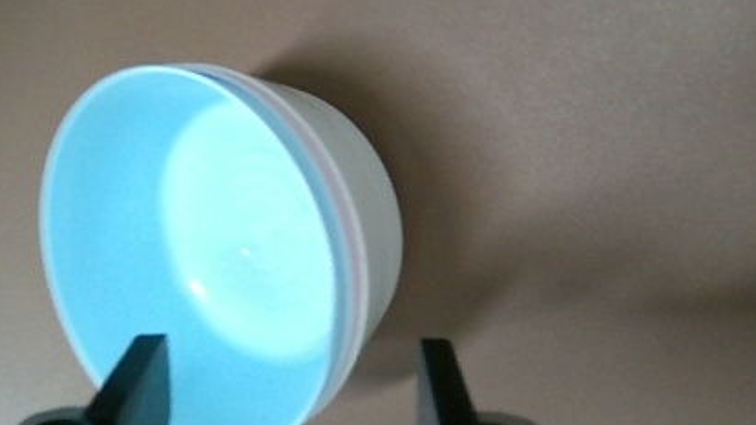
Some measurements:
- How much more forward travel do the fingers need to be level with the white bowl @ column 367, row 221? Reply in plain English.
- The white bowl @ column 367, row 221 is 0.052 m ahead.
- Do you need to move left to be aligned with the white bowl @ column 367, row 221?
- no
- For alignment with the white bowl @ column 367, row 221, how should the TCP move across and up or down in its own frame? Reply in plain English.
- It's 0.019 m to the right and 0.022 m up.
